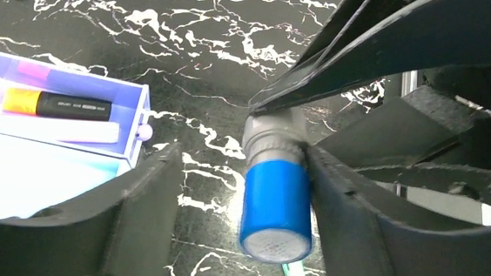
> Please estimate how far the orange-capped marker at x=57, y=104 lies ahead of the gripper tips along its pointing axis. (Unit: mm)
about 156 millimetres
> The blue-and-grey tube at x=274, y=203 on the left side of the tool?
no
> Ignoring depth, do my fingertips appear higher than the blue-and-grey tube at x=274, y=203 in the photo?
yes
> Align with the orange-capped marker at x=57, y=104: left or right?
left
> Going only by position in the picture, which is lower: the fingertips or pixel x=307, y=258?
pixel x=307, y=258
